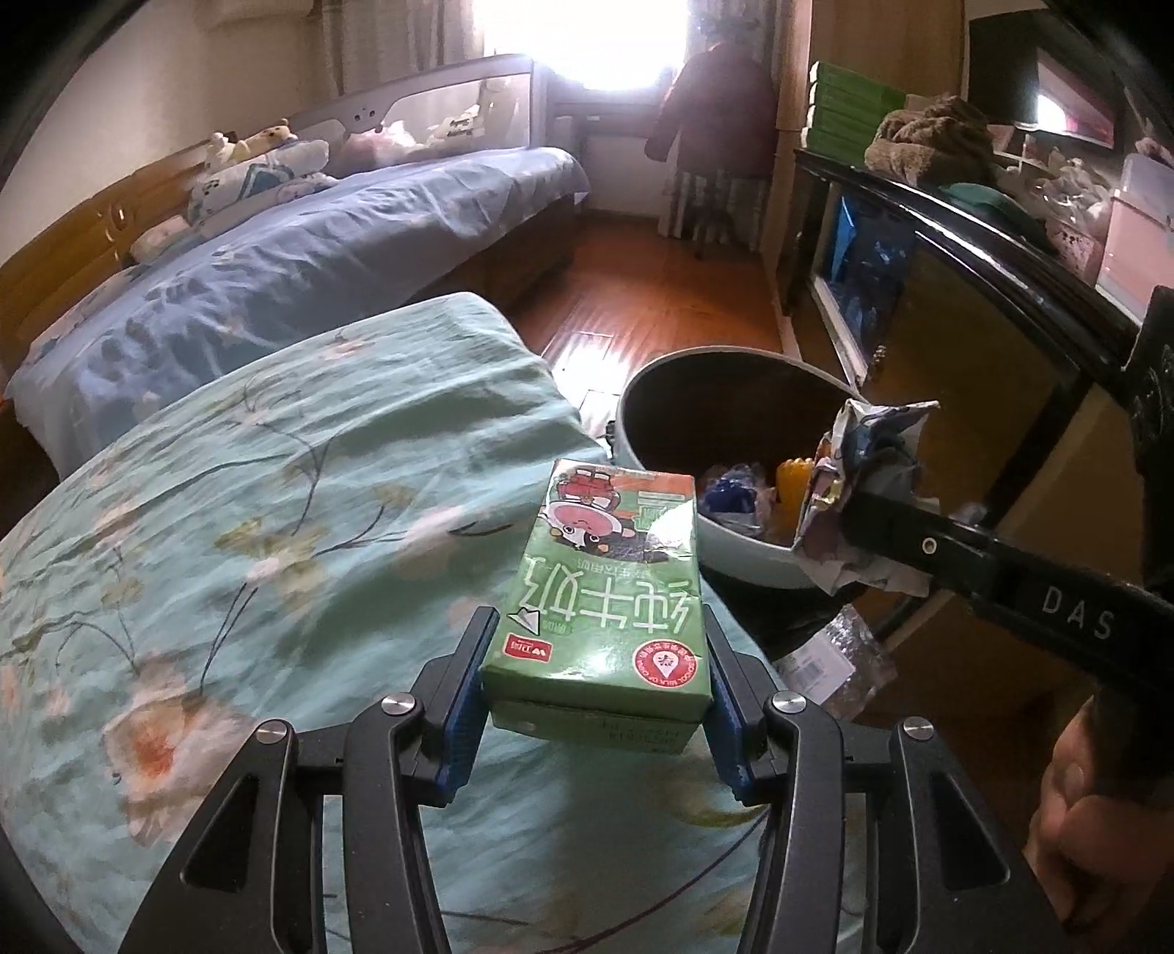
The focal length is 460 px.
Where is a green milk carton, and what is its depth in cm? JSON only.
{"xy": [610, 586], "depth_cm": 10.7}
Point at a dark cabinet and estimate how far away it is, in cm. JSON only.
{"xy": [952, 308], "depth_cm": 33.4}
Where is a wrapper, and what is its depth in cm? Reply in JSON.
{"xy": [859, 484], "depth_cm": 13.1}
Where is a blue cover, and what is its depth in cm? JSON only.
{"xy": [293, 241], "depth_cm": 47.3}
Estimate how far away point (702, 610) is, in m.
0.103
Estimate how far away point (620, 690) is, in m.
0.085
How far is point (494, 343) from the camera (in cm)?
28.2
